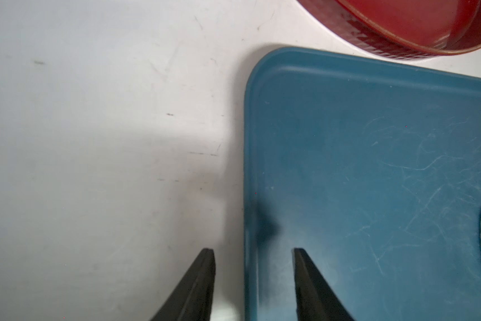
- Which direction along each gripper axis, and how far, to get the fingertips on the tray @ [383, 149]? Reply in plain English.
- Along the gripper's own axes, the tray @ [383, 149] is offset from the fingertips by 9.3 centimetres to the right, 2.6 centimetres up and 5.9 centimetres forward.
